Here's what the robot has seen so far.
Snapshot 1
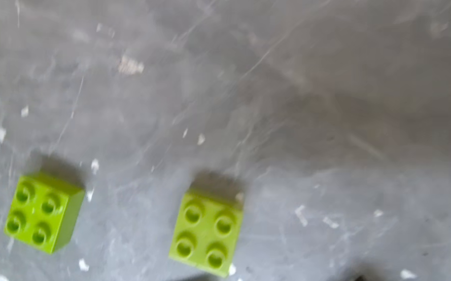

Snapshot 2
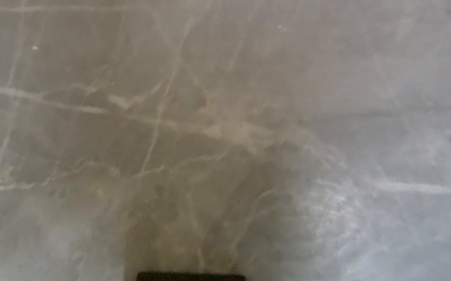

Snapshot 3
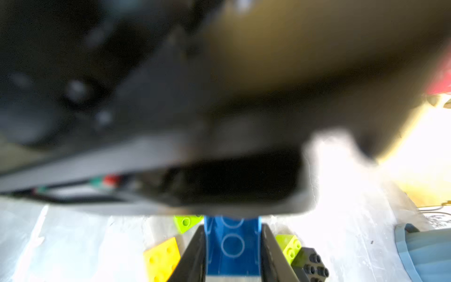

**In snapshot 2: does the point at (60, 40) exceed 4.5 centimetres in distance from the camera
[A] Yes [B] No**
[A]

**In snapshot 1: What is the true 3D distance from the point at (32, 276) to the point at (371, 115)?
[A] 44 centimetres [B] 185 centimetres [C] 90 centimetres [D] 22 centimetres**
[D]

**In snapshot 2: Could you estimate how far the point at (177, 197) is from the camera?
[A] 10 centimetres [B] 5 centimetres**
[A]

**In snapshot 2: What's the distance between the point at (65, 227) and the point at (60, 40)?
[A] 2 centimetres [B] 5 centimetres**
[B]

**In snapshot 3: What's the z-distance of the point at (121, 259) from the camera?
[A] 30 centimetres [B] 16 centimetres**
[B]

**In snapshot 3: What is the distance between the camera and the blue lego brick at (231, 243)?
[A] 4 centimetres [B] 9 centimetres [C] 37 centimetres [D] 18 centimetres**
[B]

